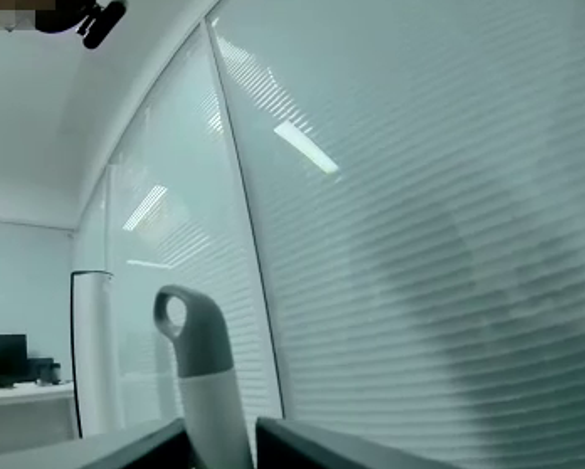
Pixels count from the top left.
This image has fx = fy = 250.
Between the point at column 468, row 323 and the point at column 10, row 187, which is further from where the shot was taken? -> the point at column 10, row 187
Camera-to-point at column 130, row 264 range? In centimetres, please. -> 98.8 centimeters
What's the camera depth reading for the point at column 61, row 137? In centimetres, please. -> 207.8 centimeters
